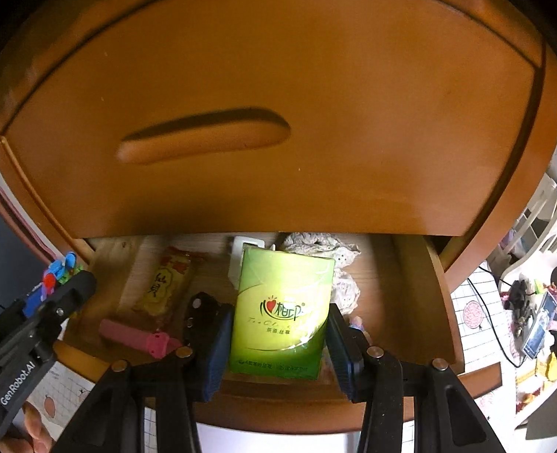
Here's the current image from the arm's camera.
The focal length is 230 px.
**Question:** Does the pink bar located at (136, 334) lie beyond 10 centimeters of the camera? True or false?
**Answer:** true

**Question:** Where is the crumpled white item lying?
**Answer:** Inside an open drawer

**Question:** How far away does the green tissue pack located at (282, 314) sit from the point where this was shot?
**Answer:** 9.7 centimeters

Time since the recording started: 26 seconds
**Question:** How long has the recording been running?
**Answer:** The recording has been running for 26 seconds.

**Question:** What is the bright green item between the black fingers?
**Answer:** It is a green packet with a small red logo on it.

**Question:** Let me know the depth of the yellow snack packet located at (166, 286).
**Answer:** 20.6 centimeters

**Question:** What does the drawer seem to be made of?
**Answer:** Brown wood

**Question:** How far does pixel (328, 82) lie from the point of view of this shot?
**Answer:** 7.8 centimeters

